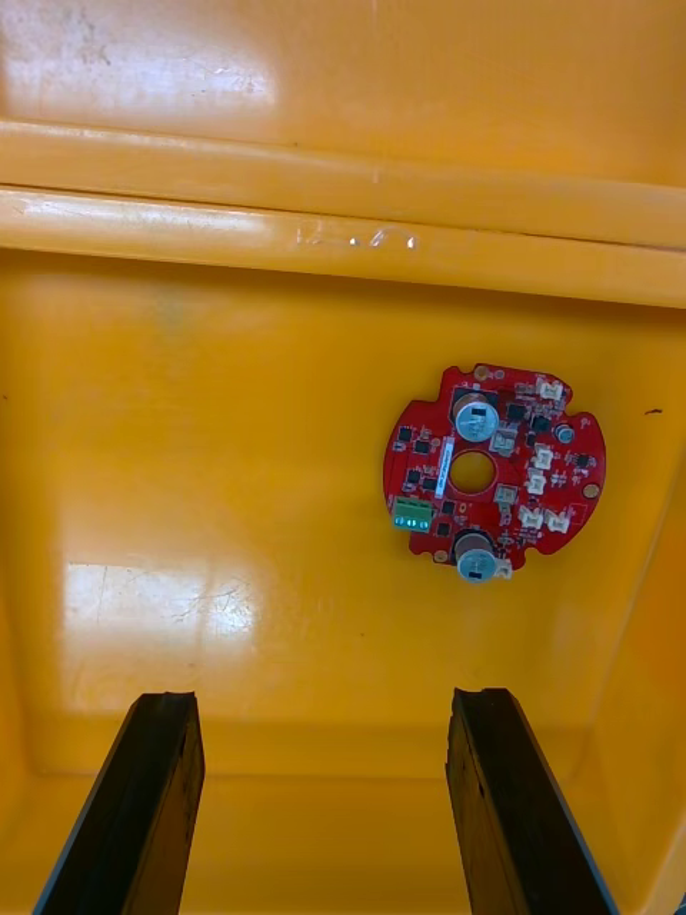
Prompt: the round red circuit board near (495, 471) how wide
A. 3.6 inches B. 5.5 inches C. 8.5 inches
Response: A. 3.6 inches

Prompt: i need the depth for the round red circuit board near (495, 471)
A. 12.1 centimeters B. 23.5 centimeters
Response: B. 23.5 centimeters

